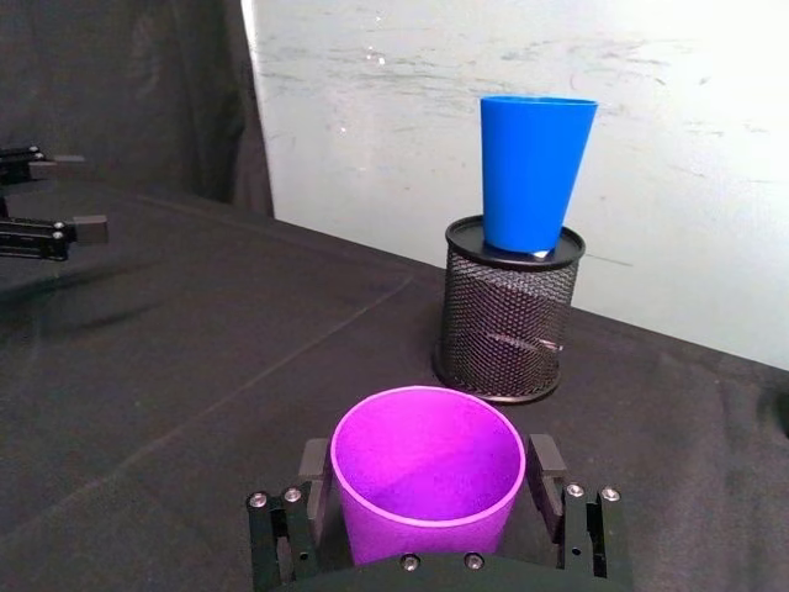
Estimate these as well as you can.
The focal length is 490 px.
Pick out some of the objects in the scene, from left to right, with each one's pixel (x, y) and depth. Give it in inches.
1. black mesh pen holder: [506, 315], 11.1 in
2. blue cup: [533, 148], 9.9 in

